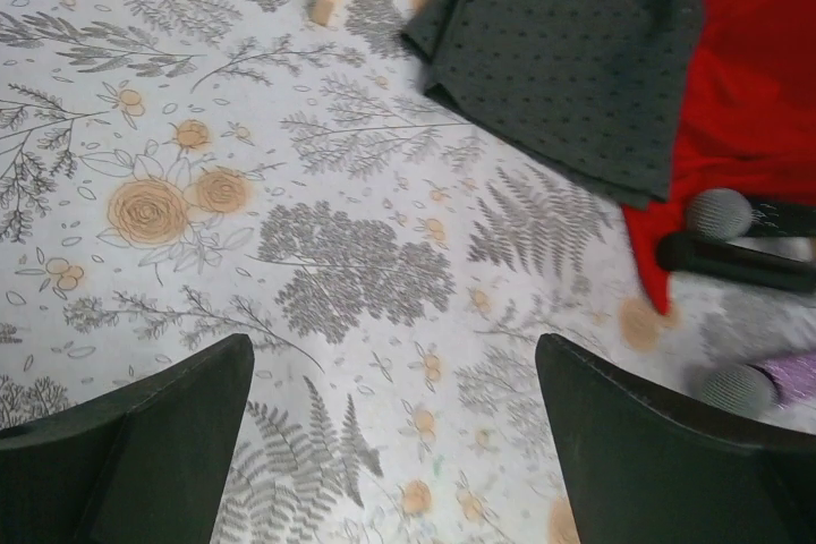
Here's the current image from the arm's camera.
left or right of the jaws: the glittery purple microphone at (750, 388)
right
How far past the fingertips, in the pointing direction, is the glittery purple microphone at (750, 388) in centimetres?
8.9
